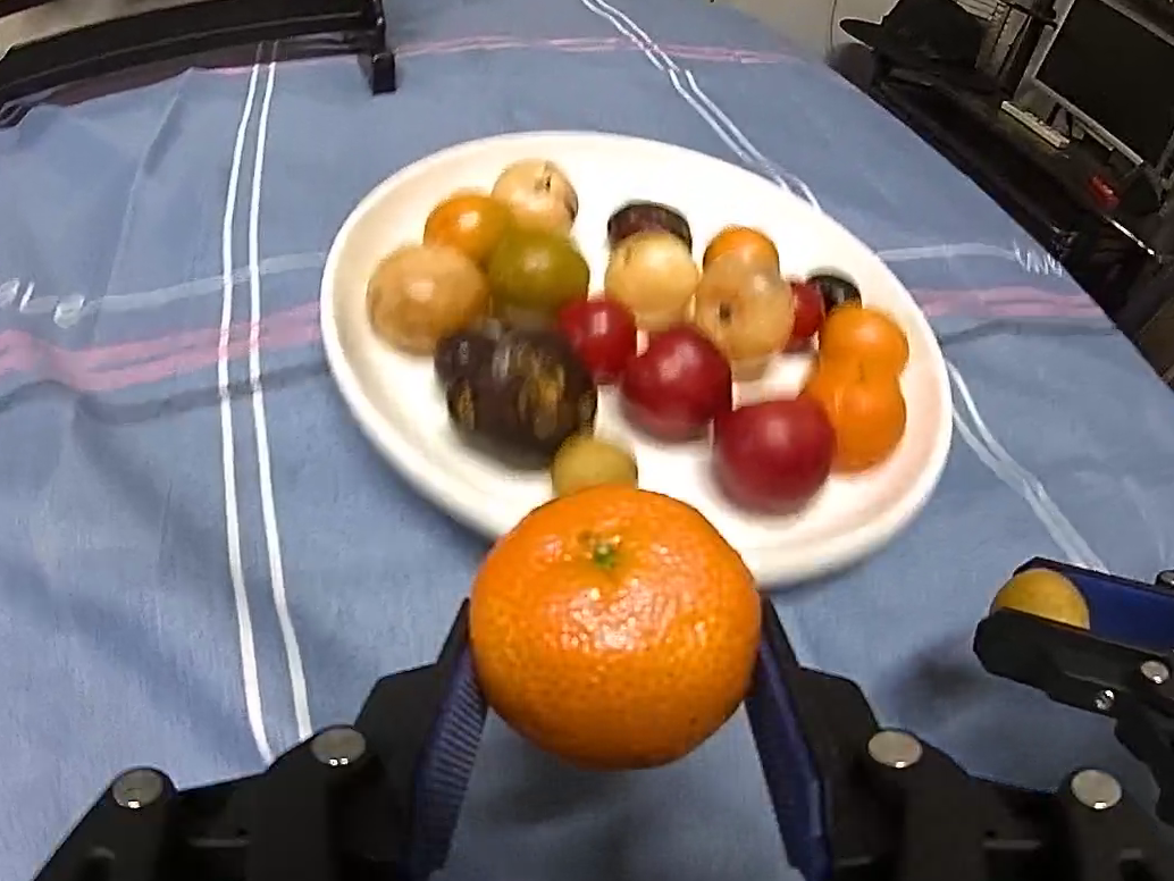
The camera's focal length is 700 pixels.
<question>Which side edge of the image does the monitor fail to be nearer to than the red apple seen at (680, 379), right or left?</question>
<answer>Left.</answer>
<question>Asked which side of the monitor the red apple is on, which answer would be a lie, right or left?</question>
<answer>Right.</answer>
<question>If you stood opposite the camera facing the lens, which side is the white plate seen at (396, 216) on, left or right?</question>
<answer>Right.</answer>
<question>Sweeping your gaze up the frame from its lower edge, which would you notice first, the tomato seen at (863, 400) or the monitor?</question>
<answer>The tomato.</answer>
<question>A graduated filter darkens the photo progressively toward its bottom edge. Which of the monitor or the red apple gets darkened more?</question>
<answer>The red apple.</answer>
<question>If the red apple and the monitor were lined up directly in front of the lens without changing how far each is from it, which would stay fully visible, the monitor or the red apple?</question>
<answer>The red apple.</answer>
